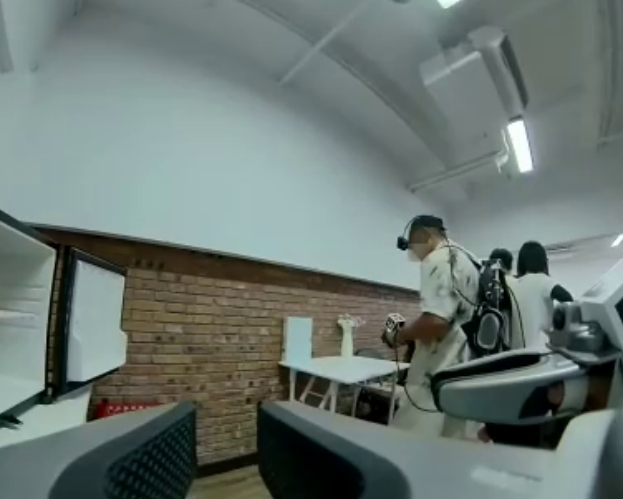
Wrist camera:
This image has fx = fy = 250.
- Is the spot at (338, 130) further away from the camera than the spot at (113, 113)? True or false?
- true
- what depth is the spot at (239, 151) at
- 5.1 feet
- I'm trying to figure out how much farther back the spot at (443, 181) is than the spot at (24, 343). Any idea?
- 10.3 feet
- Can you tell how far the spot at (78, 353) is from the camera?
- 1.5 feet
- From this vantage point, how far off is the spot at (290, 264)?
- 5.5 feet
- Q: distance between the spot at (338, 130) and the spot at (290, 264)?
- 5.1 feet
